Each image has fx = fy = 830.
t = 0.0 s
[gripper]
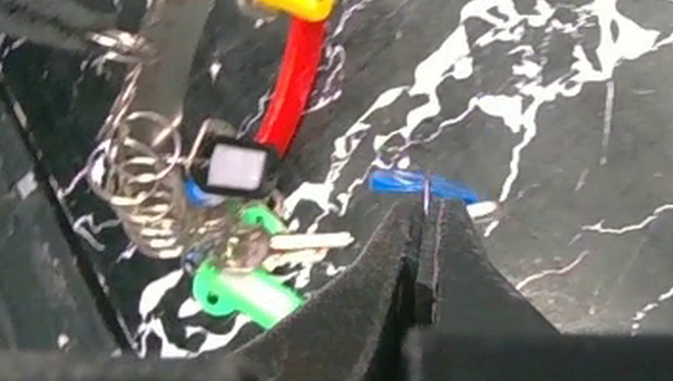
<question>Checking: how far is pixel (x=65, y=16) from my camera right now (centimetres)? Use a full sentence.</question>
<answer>The camera's distance to pixel (x=65, y=16) comes out to 24.4 cm.</answer>
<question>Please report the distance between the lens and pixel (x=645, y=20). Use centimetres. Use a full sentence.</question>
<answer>By my estimate, pixel (x=645, y=20) is 28.4 cm from the camera.</answer>
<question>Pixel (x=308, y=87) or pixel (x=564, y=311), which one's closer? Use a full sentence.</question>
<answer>Of pixel (x=564, y=311) and pixel (x=308, y=87), the camera is closer to pixel (x=564, y=311).</answer>
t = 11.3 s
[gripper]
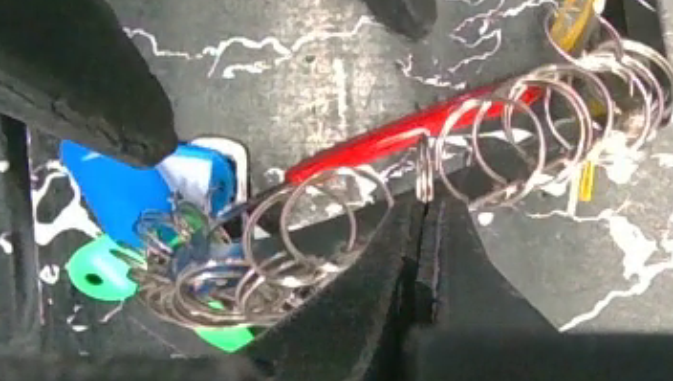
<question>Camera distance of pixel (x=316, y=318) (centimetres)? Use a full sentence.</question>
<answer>Along the camera's viewing axis, pixel (x=316, y=318) is 9.2 cm out.</answer>
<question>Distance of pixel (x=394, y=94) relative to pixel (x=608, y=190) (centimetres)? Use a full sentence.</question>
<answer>The actual distance between pixel (x=608, y=190) and pixel (x=394, y=94) is close to 7.0 cm.</answer>
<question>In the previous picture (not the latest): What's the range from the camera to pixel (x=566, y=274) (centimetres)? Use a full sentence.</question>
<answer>Pixel (x=566, y=274) lies at roughly 29.3 cm from the camera.</answer>
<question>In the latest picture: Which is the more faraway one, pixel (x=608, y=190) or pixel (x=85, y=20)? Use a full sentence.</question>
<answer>Depth comparison of pixel (x=608, y=190) and pixel (x=85, y=20): the farther is pixel (x=608, y=190).</answer>
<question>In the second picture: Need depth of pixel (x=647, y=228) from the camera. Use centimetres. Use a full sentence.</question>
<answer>The range from the camera to pixel (x=647, y=228) is 24.0 cm.</answer>
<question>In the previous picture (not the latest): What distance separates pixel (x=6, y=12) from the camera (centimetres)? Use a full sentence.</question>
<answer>The depth of pixel (x=6, y=12) is 23.8 cm.</answer>
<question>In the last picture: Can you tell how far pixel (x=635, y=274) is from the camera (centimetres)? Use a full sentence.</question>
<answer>Measured from the camera, pixel (x=635, y=274) is 24.4 cm away.</answer>
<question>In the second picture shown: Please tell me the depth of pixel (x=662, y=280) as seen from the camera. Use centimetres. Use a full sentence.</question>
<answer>The camera sees pixel (x=662, y=280) at a depth of 24.3 cm.</answer>
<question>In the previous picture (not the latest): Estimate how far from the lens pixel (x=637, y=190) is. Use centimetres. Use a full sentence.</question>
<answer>Pixel (x=637, y=190) lies at roughly 28.2 cm from the camera.</answer>
